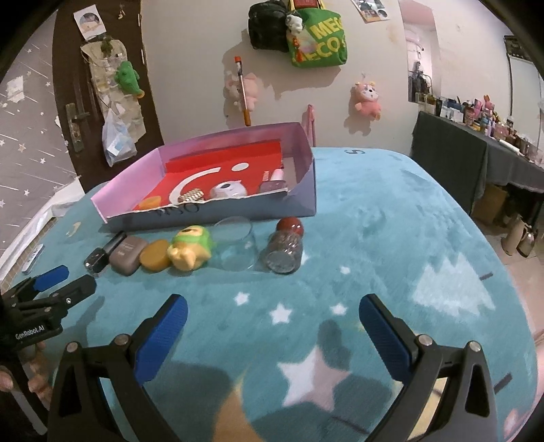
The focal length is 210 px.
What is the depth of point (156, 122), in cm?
115.5
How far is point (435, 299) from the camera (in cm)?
12.3
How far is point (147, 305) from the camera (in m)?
0.158
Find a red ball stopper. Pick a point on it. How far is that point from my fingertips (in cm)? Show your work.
Where the fingertips would meet: pixel (274, 293), depth ≈ 12.9 cm
Red ball stopper: pixel (291, 223), depth ≈ 18.5 cm
Forward = object depth - fingertip depth = 18.5 - 12.9 = 5.6 cm
Right of the fingertips ≈ 1.6 cm
Down from the fingertips ≈ -4.8 cm
Total distance = √(forward² + right² + down²) = √(5.6² + 1.6² + (-4.8)²) = 7.5 cm
